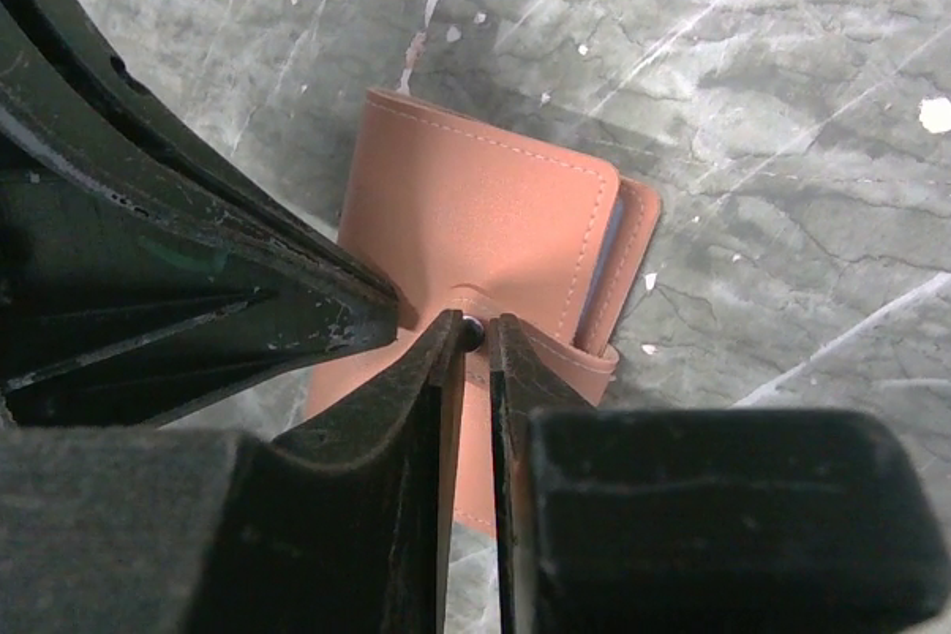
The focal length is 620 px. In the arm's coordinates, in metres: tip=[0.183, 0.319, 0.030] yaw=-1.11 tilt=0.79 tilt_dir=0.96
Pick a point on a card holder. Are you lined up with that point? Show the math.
Card holder: at (484, 218)
Where the gripper would land if it went straight down: (524, 297)
Gap right in the image ≈ -0.002 m
Gap up in the image ≈ 0.025 m
Image right, in the arm's axes = (cos(yaw), sin(yaw)) = (cos(-1.11), sin(-1.11)) = (0.445, -0.896)
Image up, in the arm's axes = (-sin(yaw), cos(yaw)) = (0.896, 0.445)
Move = gap right × image right + gap up × image up = -0.002 × (0.445, -0.896) + 0.025 × (0.896, 0.445) = (0.022, 0.013) m
New position = tip + move = (0.183, 0.319) + (0.022, 0.013) = (0.205, 0.332) m
Length of the move = √(0.022² + 0.013²) = 0.026 m
Lined up (within 0.02 m)? 0.026 ≥ 0.02, so no
